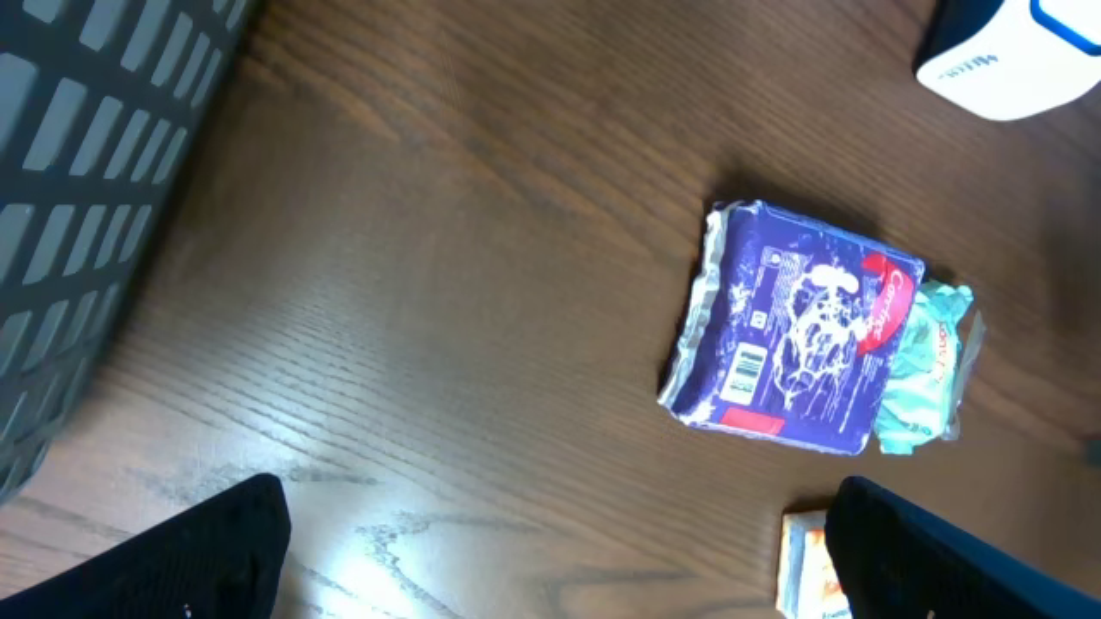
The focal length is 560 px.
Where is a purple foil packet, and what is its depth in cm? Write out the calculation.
Position in the image: (800, 301)
Edge pixels: (752, 437), (822, 224)
Apparent size = √((822 − 752)² + (437 − 224)²) = 224 px
Real size ≈ 12.4 cm
Distance from the camera = focal length × real size ÷ apparent size = 560 × 12.4 ÷ 224 = 31.0 cm
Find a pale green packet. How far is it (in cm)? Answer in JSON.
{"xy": [922, 394], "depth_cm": 34.9}
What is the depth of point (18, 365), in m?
0.214
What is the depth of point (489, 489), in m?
0.339
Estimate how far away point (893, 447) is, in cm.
37.6
